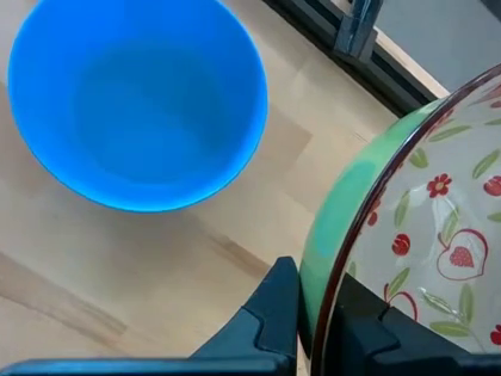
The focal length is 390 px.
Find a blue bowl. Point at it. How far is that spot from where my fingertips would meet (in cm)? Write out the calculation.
Where the fingertips would meet: pixel (312, 279), depth ≈ 10.9 cm
Blue bowl: pixel (137, 102), depth ≈ 22.5 cm
Forward = object depth − fingertip depth = 22.5 − 10.9 = 11.6 cm
Right of the fingertips ≈ -9.0 cm
Down from the fingertips ≈ -8.3 cm
Total distance = √(forward² + right² + down²) = √(11.6² + (-9.0)² + (-8.3)²) = 16.9 cm
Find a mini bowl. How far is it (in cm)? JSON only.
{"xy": [493, 227], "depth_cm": 13.9}
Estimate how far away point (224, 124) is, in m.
0.24
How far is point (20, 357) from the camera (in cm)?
20.7
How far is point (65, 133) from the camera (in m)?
0.21
